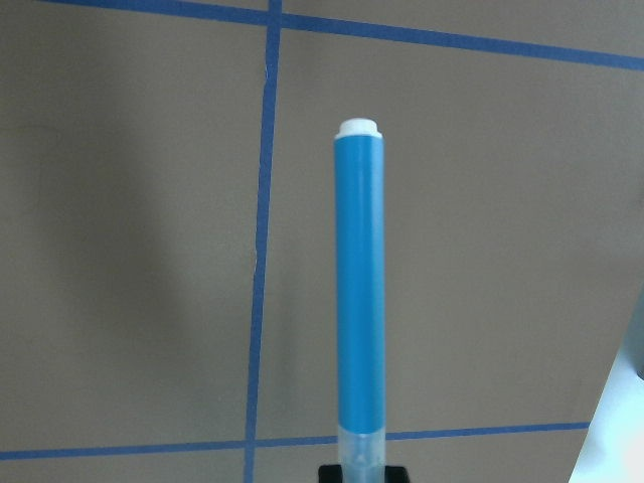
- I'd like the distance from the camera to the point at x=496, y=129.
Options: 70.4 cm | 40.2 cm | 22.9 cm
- 40.2 cm
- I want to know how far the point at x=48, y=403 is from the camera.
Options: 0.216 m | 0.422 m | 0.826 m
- 0.422 m
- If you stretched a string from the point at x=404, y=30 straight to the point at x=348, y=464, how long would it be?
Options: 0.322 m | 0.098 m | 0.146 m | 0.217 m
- 0.322 m
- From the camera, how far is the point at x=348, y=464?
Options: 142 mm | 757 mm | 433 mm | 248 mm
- 142 mm
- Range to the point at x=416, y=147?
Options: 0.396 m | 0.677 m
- 0.396 m
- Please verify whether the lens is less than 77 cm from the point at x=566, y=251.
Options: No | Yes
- Yes
